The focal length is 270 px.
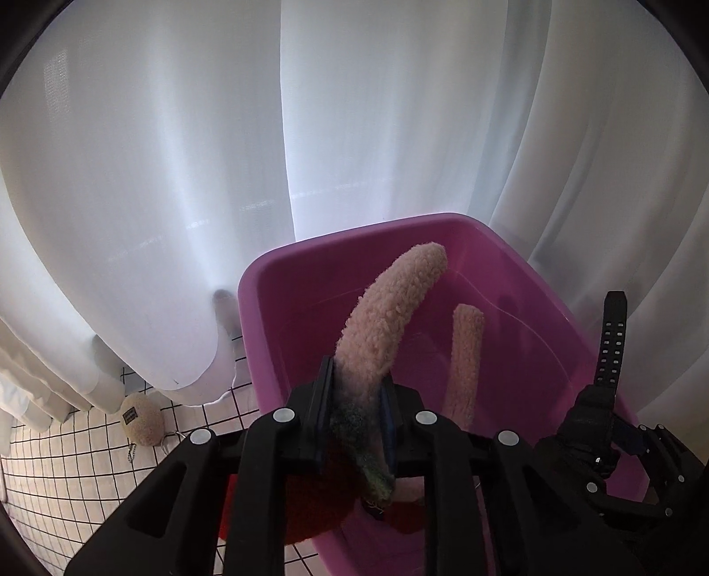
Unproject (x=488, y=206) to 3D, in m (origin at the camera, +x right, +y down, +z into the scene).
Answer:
(0.171, -0.114, 0.304)

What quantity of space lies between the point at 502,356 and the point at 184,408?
0.392 meters

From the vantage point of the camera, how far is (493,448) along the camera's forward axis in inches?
2.55

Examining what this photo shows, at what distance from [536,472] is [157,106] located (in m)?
0.283

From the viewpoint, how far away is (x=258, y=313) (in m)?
0.188

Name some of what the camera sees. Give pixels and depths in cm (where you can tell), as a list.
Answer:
- purple bin (284, 310): 24.7 cm
- fuzzy pink headband (390, 310): 11.5 cm
- grid-patterned cloth (67, 470)
- beige plush keychain (142, 419): 23.9 cm

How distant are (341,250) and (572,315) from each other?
21.7cm

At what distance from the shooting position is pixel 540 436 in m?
0.208

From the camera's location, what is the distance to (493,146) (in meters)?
0.242

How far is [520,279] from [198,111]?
0.304 metres

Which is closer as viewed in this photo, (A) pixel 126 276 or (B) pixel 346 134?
(A) pixel 126 276

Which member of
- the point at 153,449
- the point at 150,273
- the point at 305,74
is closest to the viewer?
the point at 305,74

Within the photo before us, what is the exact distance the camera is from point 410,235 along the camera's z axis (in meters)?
0.258

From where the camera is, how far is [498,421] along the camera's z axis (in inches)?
10.54

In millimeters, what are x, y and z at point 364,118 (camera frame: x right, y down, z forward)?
(8, -152, 198)

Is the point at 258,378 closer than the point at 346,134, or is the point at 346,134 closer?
the point at 258,378

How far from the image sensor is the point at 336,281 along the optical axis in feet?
0.844

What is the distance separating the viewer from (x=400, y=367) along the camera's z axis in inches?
13.49
